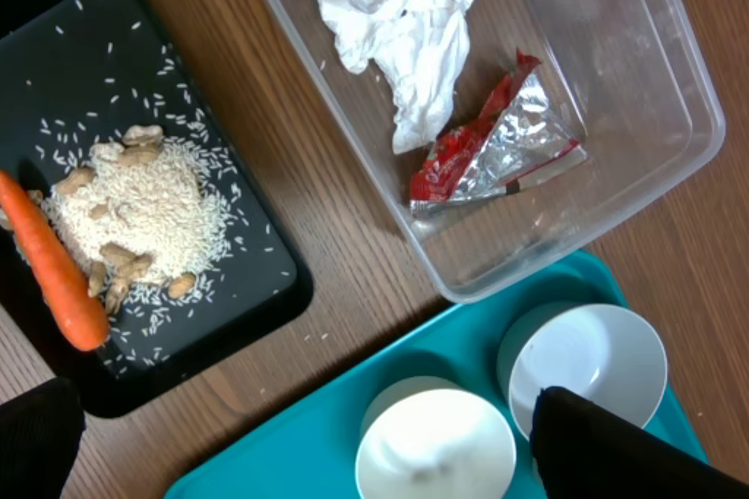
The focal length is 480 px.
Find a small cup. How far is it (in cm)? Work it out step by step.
Position in the image: (435, 454)
Endpoints: (363, 437), (512, 437)
Apparent size = 512 − 363 = 149 px
True size ≈ 10.9 cm
Distance from the camera = focal length × true size / apparent size = 480 × 10.9 / 149 = 35.1 cm
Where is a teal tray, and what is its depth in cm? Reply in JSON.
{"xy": [288, 461], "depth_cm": 38.7}
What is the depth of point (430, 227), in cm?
35.7
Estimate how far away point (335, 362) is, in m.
0.377
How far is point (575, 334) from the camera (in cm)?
37.7
